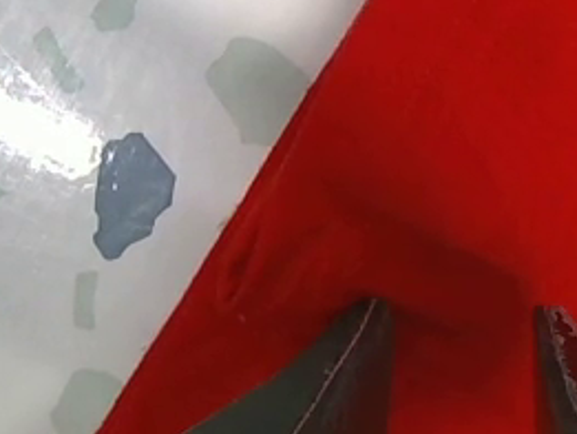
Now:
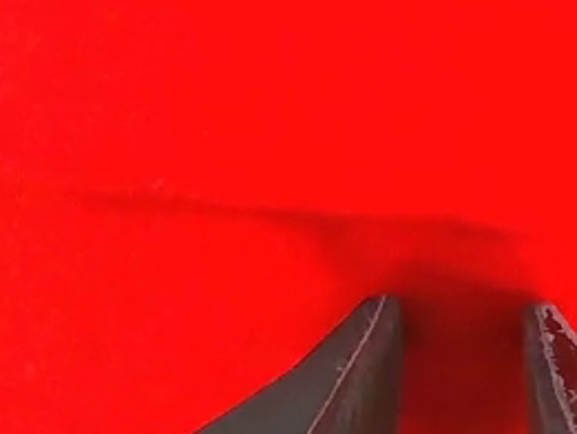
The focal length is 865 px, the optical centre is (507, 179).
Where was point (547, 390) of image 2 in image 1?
on the gripper
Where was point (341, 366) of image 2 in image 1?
on the gripper
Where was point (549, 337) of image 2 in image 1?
on the gripper
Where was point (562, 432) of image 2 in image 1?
on the gripper
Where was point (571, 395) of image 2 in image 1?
on the gripper
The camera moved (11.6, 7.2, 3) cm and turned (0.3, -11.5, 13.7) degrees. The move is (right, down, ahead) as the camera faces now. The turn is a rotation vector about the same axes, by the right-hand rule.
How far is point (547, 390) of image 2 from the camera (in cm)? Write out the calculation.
Same point in image 1: it moves with the camera, so can't triangulate
Depth ≈ 10.2 cm
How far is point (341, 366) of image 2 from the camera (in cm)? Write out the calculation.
Same point in image 1: it moves with the camera, so can't triangulate
Depth ≈ 10.9 cm
